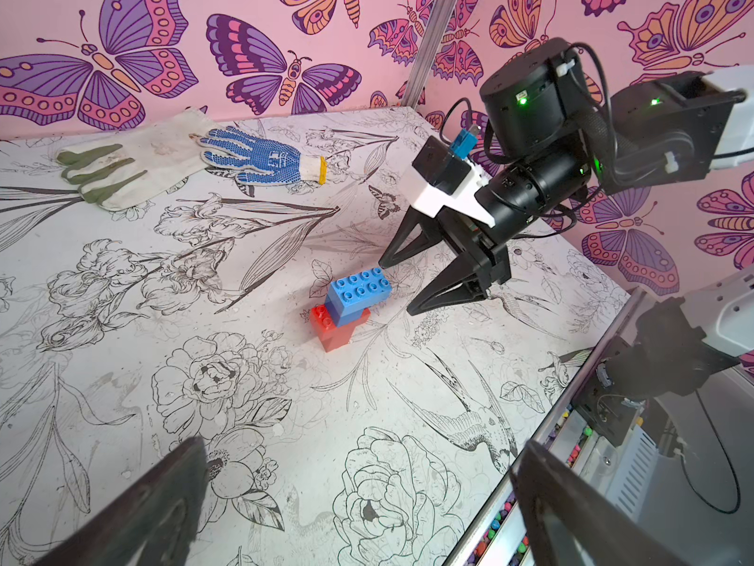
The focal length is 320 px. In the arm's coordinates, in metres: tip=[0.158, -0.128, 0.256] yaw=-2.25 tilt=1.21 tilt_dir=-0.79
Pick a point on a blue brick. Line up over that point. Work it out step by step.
Blue brick: at (361, 289)
Where the gripper would land: (287, 535)
Offset right in the picture: about 0.038 m
Offset up in the picture: about 0.187 m
Picture right, in the arm's axes = (cos(yaw), sin(yaw)) = (cos(-2.25), sin(-2.25)) = (-0.628, -0.778)
Picture up, in the arm's axes = (-sin(yaw), cos(yaw)) = (0.778, -0.628)
Move = offset right * picture right + offset up * picture up = 0.038 * (-0.628, -0.778) + 0.187 * (0.778, -0.628) = (0.122, -0.147) m
Target = tip + move = (0.158, -0.128) + (0.122, -0.147) = (0.280, -0.275) m
Distance to move = sqrt(0.122^2 + (-0.147)^2) = 0.191 m
Lined up before moving (within 0.02 m)? 0.191 >= 0.02, so no
